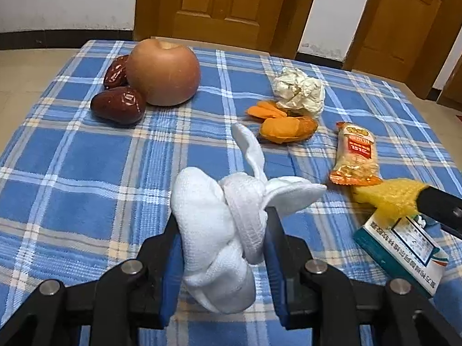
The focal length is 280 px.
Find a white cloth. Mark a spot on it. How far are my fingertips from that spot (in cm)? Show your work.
Where the fingertips would meet: at (227, 215), depth ≈ 13.1 cm
White cloth: at (301, 94), depth ≈ 27.3 cm
Forward = object depth − fingertip depth = 27.3 − 13.1 = 14.2 cm
Right of the fingertips ≈ 7.3 cm
Down from the fingertips ≈ -8.3 cm
Distance = √(forward² + right² + down²) = √(14.2² + 7.3² + (-8.3)²) = 18.0 cm
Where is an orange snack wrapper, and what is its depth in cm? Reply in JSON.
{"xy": [357, 160], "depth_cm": 23.6}
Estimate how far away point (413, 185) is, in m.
0.19
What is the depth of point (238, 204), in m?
0.11
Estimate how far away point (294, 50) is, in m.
1.64
